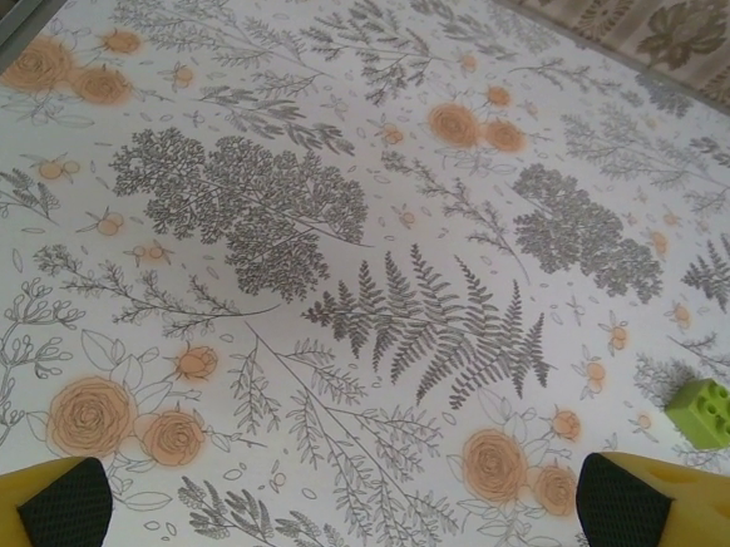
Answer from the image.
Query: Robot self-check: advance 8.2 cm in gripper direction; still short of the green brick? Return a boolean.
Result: true
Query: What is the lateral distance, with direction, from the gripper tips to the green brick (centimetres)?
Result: It's 22 cm to the right.
